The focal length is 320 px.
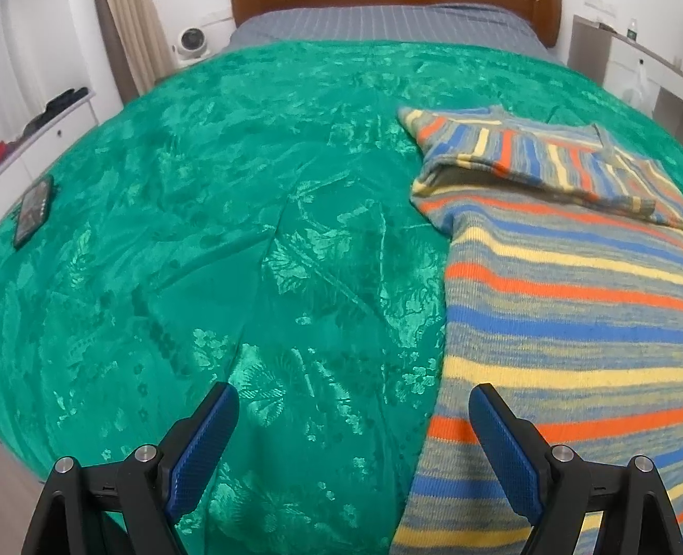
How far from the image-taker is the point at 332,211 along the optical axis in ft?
0.703

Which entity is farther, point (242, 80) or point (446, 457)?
point (242, 80)

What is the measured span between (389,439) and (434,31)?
1.381 meters

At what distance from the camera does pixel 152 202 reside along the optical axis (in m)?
0.257

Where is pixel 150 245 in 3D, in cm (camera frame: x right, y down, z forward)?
(-15.1, -2.8, 21.8)

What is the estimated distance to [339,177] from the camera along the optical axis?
0.240 metres

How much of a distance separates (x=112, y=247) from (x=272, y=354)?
19.4cm

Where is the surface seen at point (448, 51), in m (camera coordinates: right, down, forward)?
(0.278, -0.615, 0.661)

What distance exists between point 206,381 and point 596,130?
0.517m

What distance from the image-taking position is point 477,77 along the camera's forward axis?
465 millimetres

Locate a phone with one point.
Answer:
(34, 209)

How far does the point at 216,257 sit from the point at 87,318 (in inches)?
4.51

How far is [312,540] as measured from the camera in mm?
101

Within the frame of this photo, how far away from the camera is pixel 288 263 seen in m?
0.187

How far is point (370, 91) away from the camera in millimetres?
390

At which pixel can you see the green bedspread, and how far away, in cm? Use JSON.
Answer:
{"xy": [200, 224], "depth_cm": 22.3}

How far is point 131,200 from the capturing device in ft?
0.881

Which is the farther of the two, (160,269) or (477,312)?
(160,269)

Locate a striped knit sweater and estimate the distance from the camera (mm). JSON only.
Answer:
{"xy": [590, 328], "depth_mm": 136}

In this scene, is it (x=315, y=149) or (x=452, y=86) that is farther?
(x=452, y=86)
